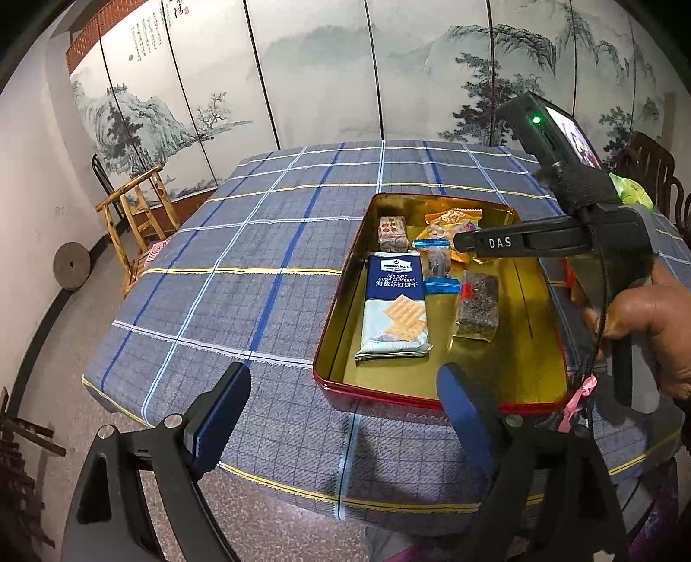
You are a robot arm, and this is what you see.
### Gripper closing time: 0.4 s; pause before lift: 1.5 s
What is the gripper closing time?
0.4 s

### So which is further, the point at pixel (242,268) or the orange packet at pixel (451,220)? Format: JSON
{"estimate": "point at pixel (242,268)"}

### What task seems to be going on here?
Picking or placing packaged snacks

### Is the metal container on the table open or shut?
Open

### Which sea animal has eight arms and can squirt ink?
An octopus has eight arms and can squirt ink.

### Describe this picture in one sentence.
A hand-held gripper device reaches over a gold tin of wrapped snacks on a blue checked tablecloth, with a painted landscape screen behind.

